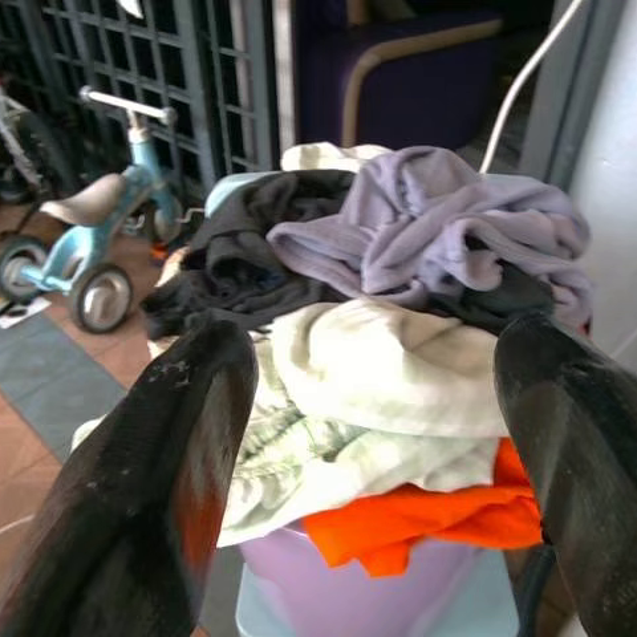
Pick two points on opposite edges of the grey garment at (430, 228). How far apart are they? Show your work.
Physical span ~ 21.3 cm
Edge pixels: (323, 217), (586, 244)
Apparent span = sqrt((586 - 323)**2 + (244 - 217)**2) = 264 px
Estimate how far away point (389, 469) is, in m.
0.285
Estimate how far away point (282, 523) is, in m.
0.294
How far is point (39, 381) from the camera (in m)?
1.209
